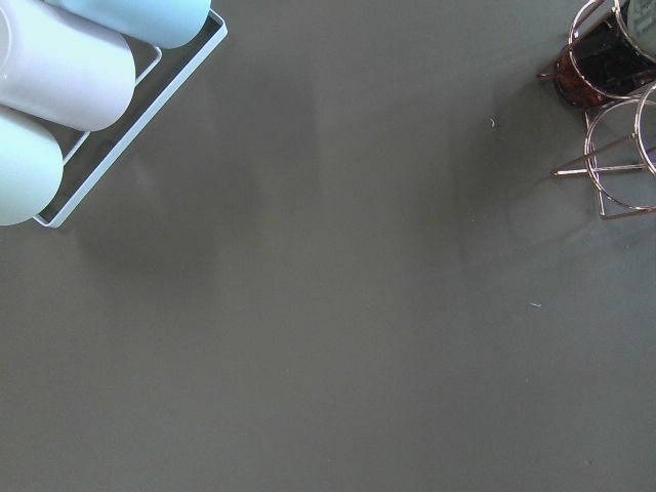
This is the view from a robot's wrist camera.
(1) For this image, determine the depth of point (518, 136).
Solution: Maybe 426 millimeters.
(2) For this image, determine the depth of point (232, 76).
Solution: Maybe 419 millimeters.
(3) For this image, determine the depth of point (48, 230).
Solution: Maybe 403 millimeters.
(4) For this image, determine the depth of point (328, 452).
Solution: Maybe 399 millimeters.
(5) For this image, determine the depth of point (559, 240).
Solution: Maybe 421 millimeters.
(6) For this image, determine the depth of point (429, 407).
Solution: Maybe 405 millimeters.
